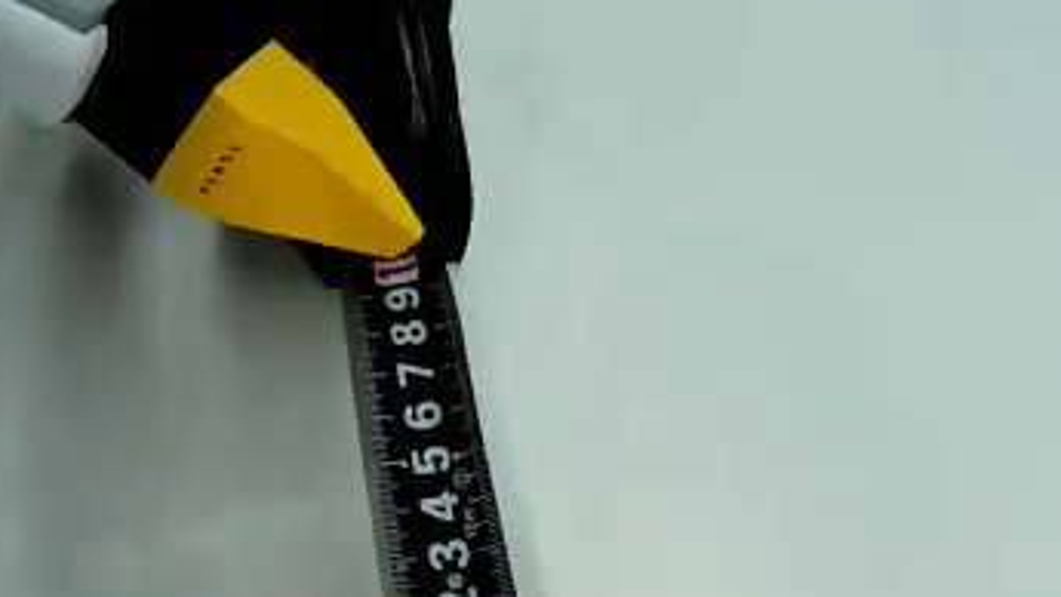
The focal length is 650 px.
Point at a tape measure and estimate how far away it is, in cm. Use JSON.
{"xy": [447, 570], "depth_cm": 11.0}
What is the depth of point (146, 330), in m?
0.161
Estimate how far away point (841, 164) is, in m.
0.177
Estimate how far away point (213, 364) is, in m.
0.157
